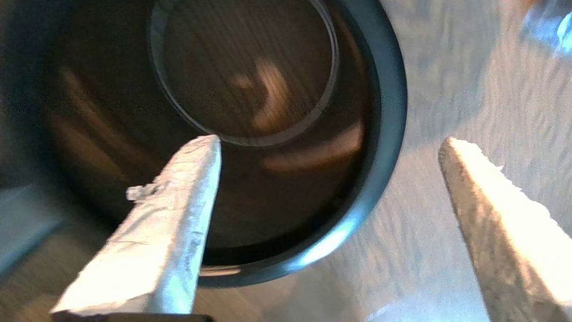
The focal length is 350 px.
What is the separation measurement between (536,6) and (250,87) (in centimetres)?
40.4

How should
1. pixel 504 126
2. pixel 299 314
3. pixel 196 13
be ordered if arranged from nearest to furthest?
pixel 196 13 < pixel 504 126 < pixel 299 314

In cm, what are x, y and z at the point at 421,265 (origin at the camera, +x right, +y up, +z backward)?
(24.3, -18.8, -61.4)

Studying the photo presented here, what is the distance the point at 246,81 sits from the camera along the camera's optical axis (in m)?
0.47

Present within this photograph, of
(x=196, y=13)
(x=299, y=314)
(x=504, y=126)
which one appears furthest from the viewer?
(x=299, y=314)

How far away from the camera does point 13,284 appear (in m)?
0.56

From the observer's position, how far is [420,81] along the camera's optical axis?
49.4cm

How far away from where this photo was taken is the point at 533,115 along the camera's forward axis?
0.53 m

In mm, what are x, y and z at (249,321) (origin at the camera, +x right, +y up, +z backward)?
(-64, -289, -629)

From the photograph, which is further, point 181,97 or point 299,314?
point 299,314

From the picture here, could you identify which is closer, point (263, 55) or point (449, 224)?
point (263, 55)

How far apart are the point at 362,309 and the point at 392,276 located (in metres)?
0.09

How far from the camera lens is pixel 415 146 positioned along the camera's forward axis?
0.53m

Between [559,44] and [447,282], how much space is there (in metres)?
0.43

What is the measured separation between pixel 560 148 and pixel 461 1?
11.75 inches

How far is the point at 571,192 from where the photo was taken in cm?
57.9

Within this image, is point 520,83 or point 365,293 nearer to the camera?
point 520,83

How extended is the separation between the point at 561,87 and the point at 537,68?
0.06 meters

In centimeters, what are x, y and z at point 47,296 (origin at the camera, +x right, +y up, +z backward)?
(-37.9, -21.7, -57.4)

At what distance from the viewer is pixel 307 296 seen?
2.034 feet

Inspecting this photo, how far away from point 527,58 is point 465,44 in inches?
3.95

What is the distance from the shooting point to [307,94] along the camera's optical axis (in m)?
0.48

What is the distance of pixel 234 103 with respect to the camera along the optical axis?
1.543 ft
